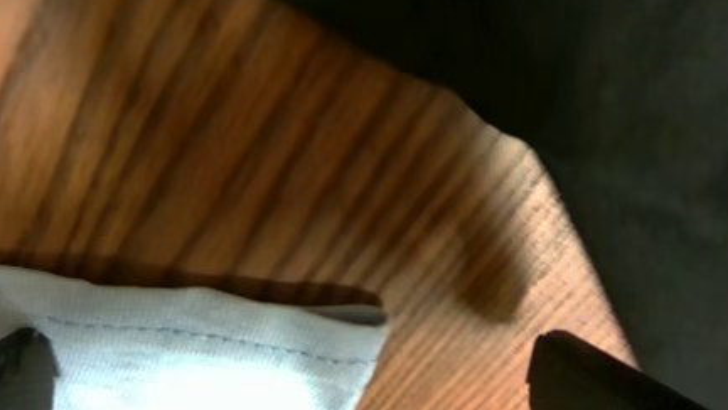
<question>does the gripper's pointing line pass within 3 centimetres of the cloth at (211, 377)</question>
<answer>Yes.</answer>
<question>What is the distance between the camera and the cloth at (211, 377)? Measure in centimetres. No need to be exact.</question>
<answer>10 centimetres.</answer>
